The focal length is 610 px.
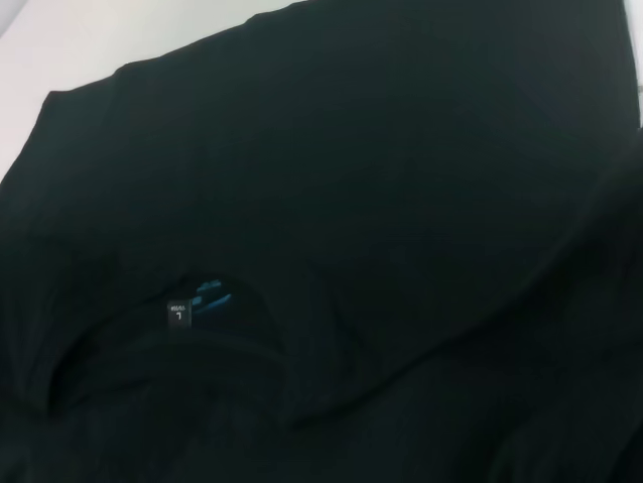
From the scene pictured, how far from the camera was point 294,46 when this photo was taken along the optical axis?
471 mm

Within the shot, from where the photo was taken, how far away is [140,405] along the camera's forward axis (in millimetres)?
328

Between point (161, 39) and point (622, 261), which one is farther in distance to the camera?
point (161, 39)

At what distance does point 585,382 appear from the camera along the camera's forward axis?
0.227 meters

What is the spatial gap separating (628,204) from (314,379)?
0.157 m

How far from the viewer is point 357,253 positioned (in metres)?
0.317

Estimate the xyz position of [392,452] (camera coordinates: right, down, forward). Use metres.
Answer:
(0.028, 0.084, 0.246)

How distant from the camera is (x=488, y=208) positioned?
295 mm

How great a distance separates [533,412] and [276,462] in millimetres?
111

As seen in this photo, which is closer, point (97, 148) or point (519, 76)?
point (519, 76)

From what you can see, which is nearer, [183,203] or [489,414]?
[489,414]

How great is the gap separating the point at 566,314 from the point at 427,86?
17.7 centimetres

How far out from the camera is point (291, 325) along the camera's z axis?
31.1 cm

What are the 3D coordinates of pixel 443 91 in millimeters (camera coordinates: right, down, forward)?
(72, -88, 360)

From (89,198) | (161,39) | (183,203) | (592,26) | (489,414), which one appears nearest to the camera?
(489,414)

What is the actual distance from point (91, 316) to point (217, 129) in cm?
16.0

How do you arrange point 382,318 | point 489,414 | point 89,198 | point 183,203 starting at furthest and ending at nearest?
point 89,198
point 183,203
point 382,318
point 489,414

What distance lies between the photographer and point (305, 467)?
0.854 feet

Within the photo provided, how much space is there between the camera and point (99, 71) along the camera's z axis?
627 millimetres

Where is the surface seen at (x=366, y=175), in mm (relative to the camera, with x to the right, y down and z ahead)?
(26, -38, 349)

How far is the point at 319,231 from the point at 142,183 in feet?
0.600

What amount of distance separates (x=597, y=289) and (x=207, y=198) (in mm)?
253

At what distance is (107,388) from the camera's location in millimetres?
348
